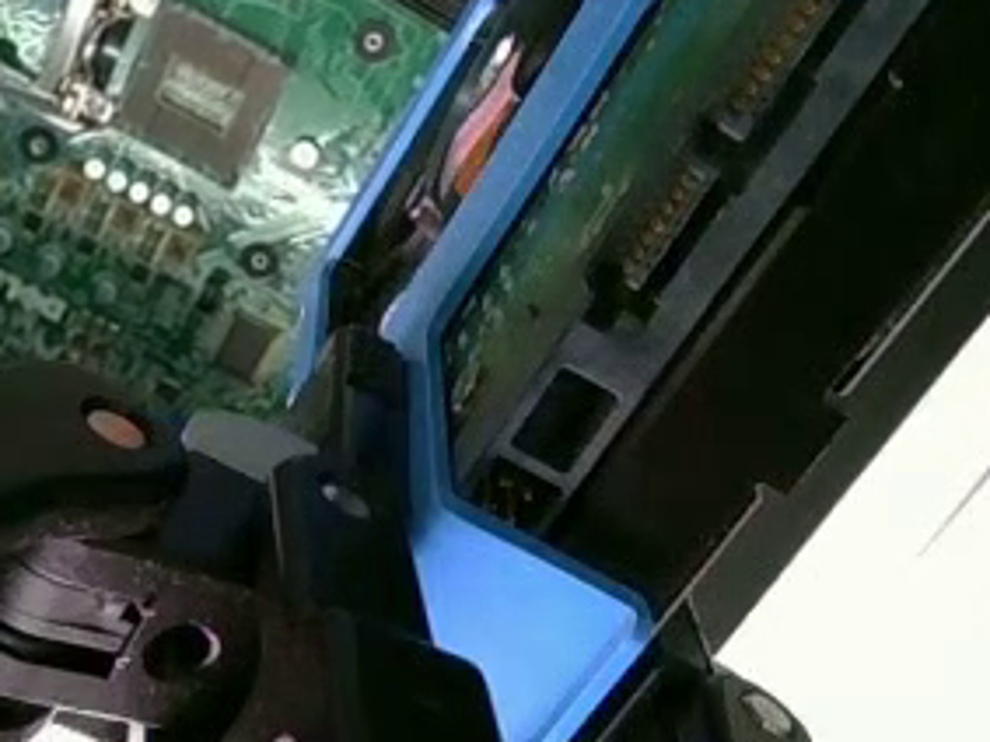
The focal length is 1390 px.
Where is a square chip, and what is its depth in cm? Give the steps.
Position in the image: (201, 96)
Edges: (138, 62), (266, 126)
Span in pixels = sqrt((266 - 138)^2 + (126 - 62)^2) = 143 px
Physical span: about 4.2 cm
Depth = focal length * physical span / span in pixels = 1390 * 4.2 / 143 = 40.8 cm
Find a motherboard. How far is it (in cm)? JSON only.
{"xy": [169, 5], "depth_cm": 40.0}
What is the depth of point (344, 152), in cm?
42.3
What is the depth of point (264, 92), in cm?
41.3
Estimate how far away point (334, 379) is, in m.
0.15
